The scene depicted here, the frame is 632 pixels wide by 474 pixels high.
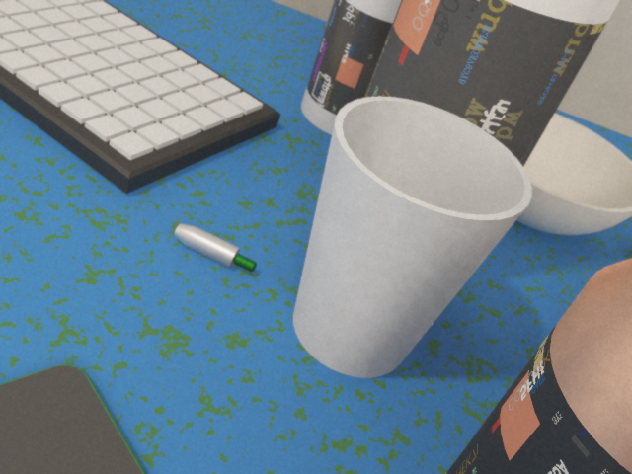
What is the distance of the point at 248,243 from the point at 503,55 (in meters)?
0.15

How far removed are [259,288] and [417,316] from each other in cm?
8.8

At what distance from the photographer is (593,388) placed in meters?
0.17

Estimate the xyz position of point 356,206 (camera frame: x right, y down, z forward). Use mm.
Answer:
(15, -11, 251)

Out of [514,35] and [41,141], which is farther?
[41,141]

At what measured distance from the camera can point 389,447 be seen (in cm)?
28.4

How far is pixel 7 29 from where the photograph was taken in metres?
0.42

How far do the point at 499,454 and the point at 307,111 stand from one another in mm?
319

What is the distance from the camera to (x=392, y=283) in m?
0.26

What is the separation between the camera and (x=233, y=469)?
0.840ft

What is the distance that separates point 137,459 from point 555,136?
380mm

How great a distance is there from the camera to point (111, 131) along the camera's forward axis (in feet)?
1.21

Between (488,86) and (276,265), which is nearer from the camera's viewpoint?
(488,86)

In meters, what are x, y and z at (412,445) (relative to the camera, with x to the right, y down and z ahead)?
(0.040, 0.087, 0.288)

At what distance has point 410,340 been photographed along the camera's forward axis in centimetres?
29.5

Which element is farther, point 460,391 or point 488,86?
point 460,391

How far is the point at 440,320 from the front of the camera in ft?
1.16
